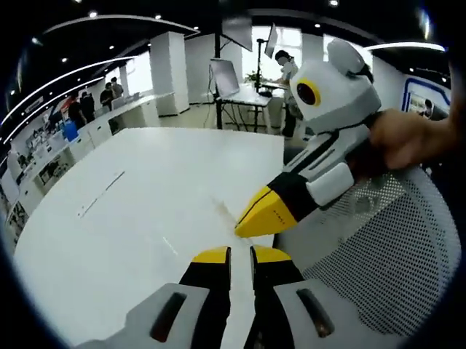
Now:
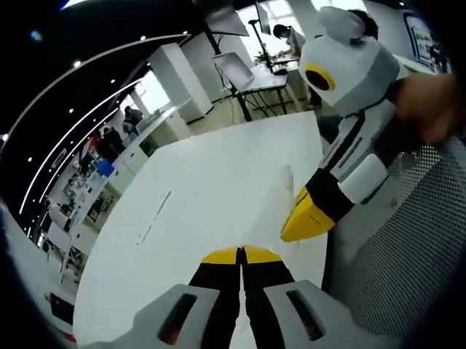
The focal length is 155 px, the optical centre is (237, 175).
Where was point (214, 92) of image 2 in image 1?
[195, 95]
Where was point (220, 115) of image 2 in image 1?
[193, 119]
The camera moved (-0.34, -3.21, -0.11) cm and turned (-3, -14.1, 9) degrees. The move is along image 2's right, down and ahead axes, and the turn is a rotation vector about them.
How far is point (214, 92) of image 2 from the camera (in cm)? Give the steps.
Same point in image 1: (195, 95)
Lens distortion: too large to triangulate
Depth ≈ 451.9 cm
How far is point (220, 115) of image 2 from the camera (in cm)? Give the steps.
Same point in image 1: (193, 119)
Lens distortion: too large to triangulate
Depth ≈ 356.0 cm
